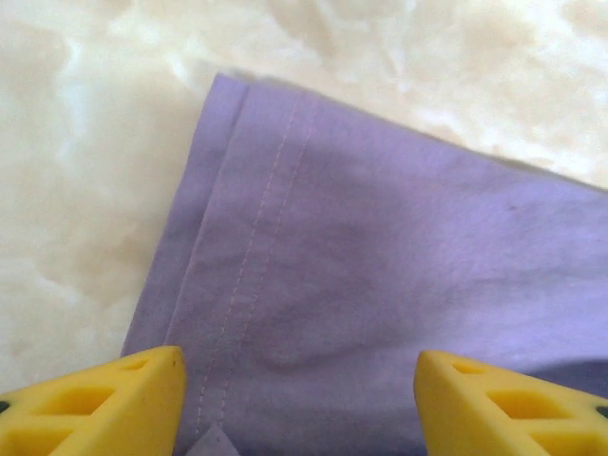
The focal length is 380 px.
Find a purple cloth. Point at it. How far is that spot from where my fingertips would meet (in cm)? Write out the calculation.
Where the fingertips would meet: pixel (300, 367), depth ≈ 9.4 cm
Purple cloth: pixel (338, 242), depth ≈ 12.4 cm
Ahead = object depth - fingertip depth = 12.4 - 9.4 = 3.0 cm
Right of the fingertips ≈ 1.3 cm
Down from the fingertips ≈ -3.0 cm
Total distance = √(ahead² + right² + down²) = √(3.0² + 1.3² + (-3.0)²) = 4.4 cm
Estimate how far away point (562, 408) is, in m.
0.064
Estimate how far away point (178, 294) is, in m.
0.115
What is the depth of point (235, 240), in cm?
11.9
